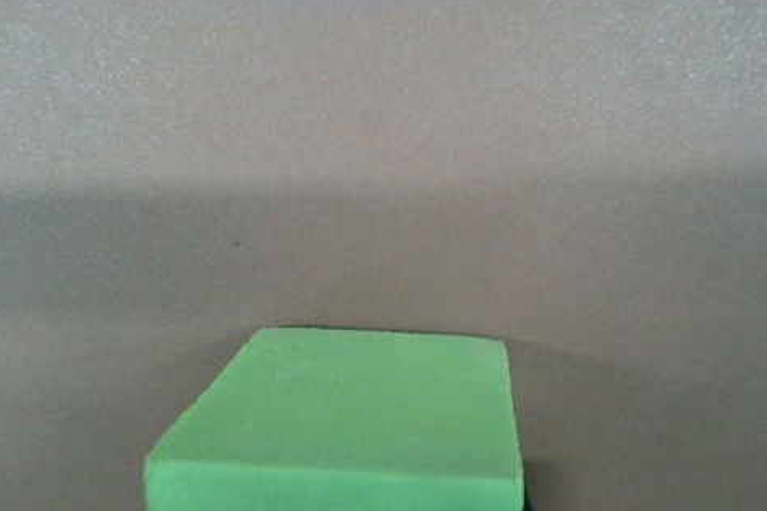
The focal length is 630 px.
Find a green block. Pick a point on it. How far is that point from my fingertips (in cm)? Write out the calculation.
Where the fingertips would meet: at (373, 509), depth ~ 16.4 cm
Green block: at (340, 450), depth ~ 10.1 cm
Ahead = object depth - fingertip depth = 10.1 - 16.4 = -6.3 cm
Right of the fingertips ~ -0.1 cm
Down from the fingertips ~ -3.3 cm
Straight-line distance = sqrt(ahead**2 + right**2 + down**2) = sqrt((-6.3)**2 + (-0.1)**2 + (-3.3)**2) = 7.1 cm
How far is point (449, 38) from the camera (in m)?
0.138
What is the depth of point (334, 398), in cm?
11.8
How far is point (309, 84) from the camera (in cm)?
14.1
